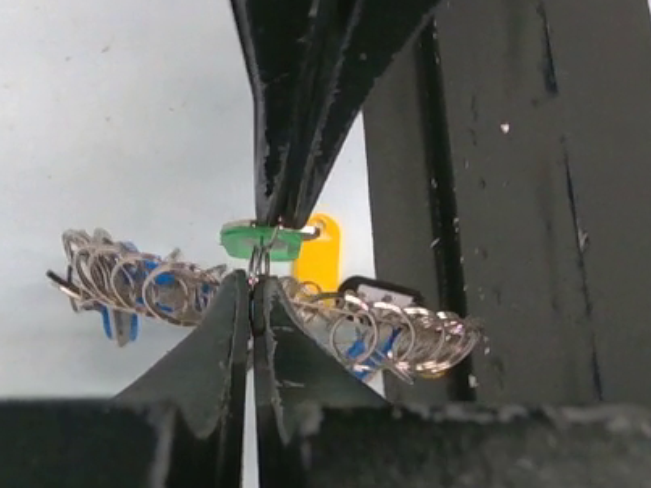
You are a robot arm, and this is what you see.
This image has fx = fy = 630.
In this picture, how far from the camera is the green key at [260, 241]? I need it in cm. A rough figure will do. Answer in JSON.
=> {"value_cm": 15}
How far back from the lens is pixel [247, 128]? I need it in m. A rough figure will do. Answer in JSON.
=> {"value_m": 0.33}
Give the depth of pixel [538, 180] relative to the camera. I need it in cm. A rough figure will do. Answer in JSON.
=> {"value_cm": 34}
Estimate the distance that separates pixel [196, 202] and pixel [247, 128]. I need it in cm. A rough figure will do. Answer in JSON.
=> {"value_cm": 5}
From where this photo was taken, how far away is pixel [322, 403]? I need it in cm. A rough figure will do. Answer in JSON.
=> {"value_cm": 8}
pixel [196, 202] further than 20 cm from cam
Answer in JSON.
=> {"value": true}
